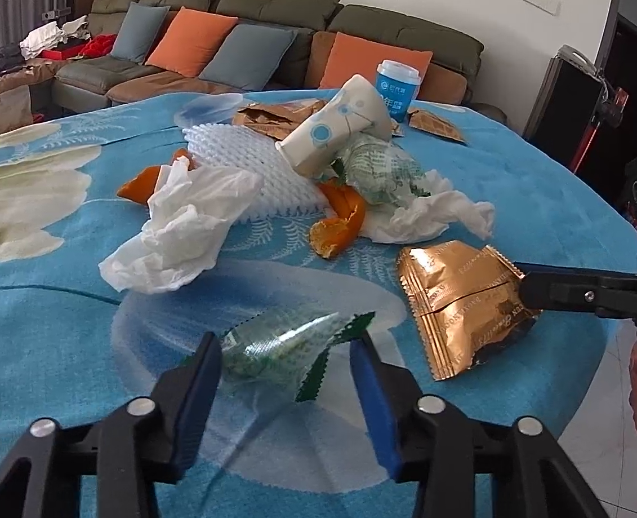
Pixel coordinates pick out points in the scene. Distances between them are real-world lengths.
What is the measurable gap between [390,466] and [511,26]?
1.788m

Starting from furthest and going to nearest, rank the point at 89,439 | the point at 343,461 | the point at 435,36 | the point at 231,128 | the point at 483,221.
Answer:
1. the point at 435,36
2. the point at 231,128
3. the point at 483,221
4. the point at 343,461
5. the point at 89,439

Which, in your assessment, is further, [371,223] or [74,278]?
[371,223]

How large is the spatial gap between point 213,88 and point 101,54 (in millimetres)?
1155

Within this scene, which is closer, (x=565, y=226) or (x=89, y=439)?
(x=89, y=439)

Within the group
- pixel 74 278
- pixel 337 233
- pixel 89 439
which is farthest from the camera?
pixel 337 233

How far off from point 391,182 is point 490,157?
273 mm

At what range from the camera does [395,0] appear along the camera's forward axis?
130.7 cm

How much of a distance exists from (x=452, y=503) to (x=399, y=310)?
0.141 meters

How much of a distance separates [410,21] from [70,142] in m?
1.524

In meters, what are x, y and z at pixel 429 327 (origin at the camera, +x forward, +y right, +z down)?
(0.171, 0.058, 0.035)

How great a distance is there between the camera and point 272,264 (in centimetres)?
19.2

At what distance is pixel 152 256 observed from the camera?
151 millimetres

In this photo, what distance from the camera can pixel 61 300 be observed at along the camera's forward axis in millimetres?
136

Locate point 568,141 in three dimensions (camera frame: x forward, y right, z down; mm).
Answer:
(1161, 1108, -494)

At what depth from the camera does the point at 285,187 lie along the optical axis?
0.225 m

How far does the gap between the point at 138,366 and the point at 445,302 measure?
148 mm

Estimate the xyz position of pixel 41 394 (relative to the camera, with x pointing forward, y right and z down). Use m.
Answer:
(0.101, -0.113, 0.058)

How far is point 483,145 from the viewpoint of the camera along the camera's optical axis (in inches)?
17.43

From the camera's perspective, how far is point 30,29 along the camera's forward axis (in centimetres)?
180.9

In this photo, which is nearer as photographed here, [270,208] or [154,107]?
[270,208]

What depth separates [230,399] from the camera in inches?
5.05

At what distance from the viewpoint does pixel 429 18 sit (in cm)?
129.5
